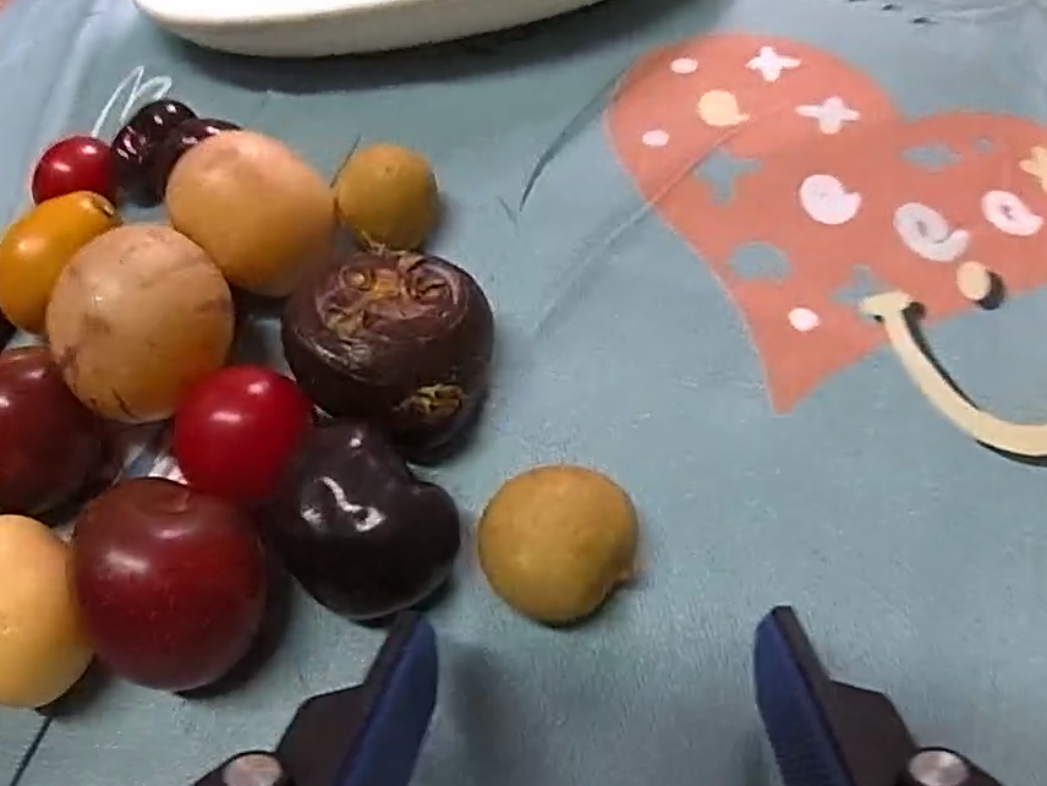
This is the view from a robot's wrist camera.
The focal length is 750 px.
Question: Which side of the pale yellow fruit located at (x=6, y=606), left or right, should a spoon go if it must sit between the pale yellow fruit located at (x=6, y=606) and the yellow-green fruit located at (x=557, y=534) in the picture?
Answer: right

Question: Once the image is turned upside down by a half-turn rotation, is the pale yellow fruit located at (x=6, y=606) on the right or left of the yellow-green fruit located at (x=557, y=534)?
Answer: right

